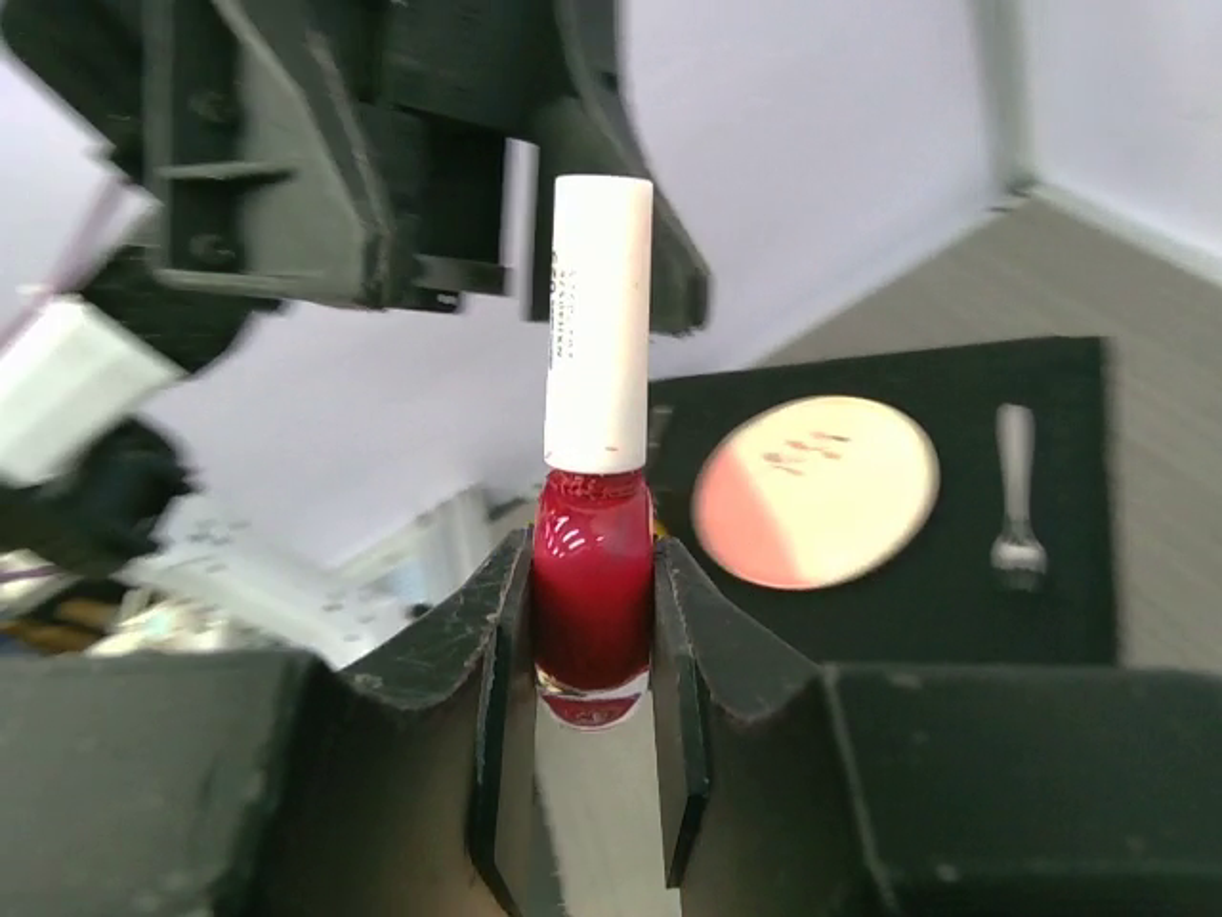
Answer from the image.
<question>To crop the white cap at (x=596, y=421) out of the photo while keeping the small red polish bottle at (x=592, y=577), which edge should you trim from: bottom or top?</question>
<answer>top</answer>
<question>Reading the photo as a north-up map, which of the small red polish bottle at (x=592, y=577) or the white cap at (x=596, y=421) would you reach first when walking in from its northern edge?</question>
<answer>the white cap</answer>
